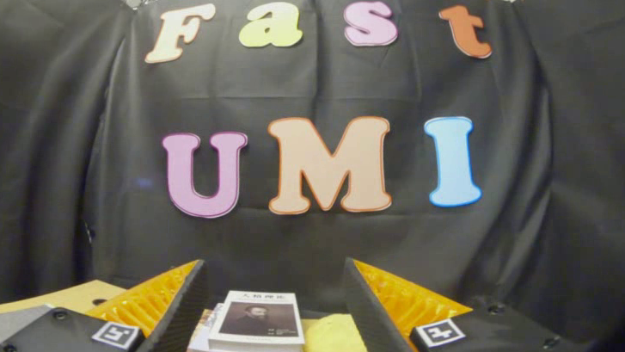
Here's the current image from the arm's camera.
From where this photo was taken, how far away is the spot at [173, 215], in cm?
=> Close to 89.1 cm.
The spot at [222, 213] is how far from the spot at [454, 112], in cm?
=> Close to 86.0 cm.
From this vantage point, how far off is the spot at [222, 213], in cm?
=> The depth is 87.9 cm.
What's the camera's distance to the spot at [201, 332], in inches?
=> 17.9 in, roughly.
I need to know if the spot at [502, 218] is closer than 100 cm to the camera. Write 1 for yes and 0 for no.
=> 1
